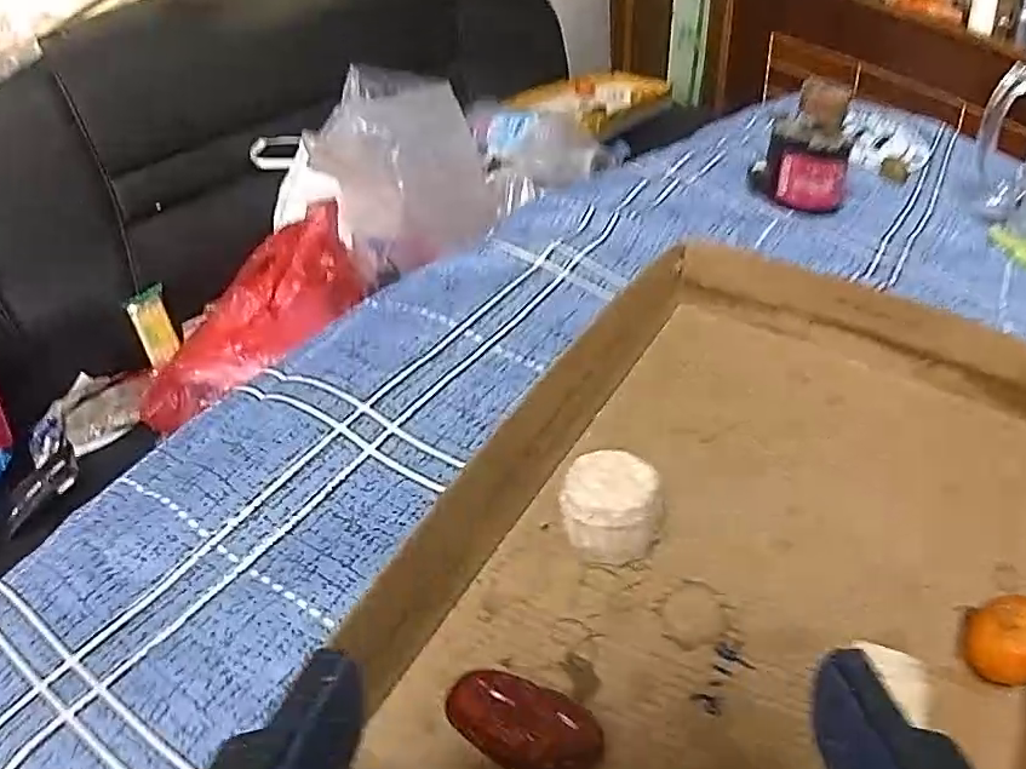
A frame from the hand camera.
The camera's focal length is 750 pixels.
closer one (the red date at (528, 729), the cardboard tray at (871, 466)): the red date
real length of the red date at (528, 729): 4.5 centimeters
